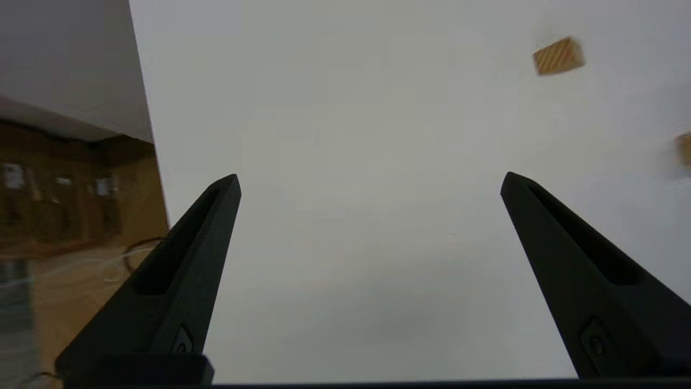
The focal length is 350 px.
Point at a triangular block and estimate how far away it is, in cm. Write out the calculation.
Position in the image: (558, 55)
Edges: (553, 43), (563, 72)
Span in the image = sqrt((563 - 553)^2 + (72 - 43)^2) = 31 px
Real span ≈ 3.0 cm
Distance from the camera = focal length * real span / span in the image = 350 * 3.0 / 31 = 33.9 cm
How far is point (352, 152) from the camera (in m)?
0.374
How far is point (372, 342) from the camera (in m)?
0.358
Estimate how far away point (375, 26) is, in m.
0.381
